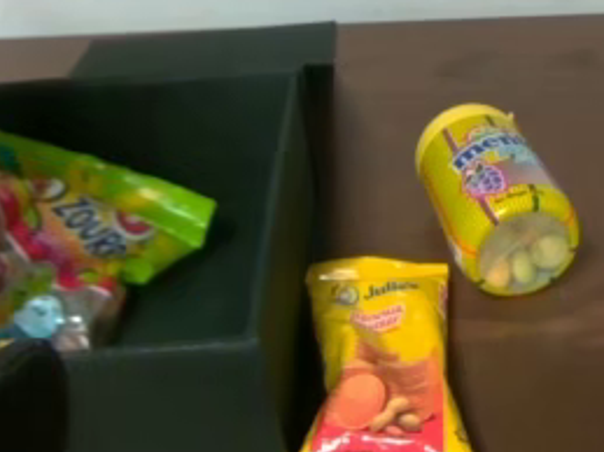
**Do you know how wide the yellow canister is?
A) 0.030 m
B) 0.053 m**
B) 0.053 m

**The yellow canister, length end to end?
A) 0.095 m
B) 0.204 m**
A) 0.095 m

